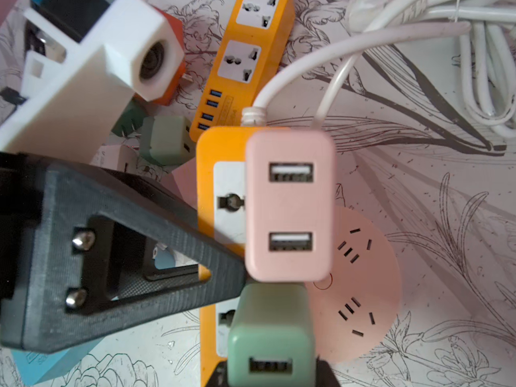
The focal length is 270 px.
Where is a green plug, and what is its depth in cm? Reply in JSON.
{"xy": [271, 339], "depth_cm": 7.7}
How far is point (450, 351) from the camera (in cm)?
19.8
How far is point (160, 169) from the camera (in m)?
0.288
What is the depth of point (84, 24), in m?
0.107
